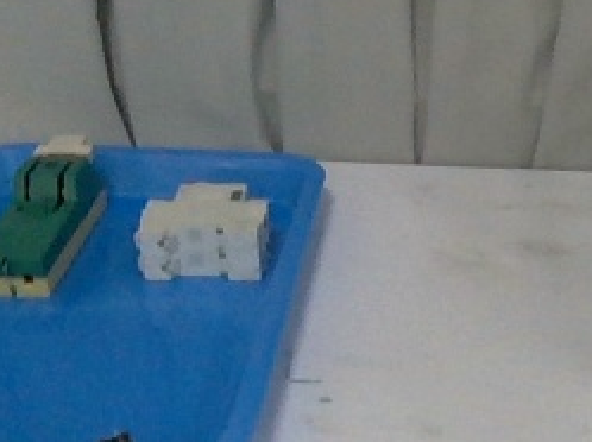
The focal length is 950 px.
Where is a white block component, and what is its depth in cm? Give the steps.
Pixel: (205, 238)
Edges: (136, 232), (267, 232)
Size in the image = 267 - 136 = 131 px
Physical size ≈ 8.0 cm
Distance = focal length × physical size / size in the image = 950 × 8.0 / 131 = 58.0 cm
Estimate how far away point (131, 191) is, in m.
0.687
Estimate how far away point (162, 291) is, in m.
0.583
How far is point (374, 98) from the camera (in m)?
0.697
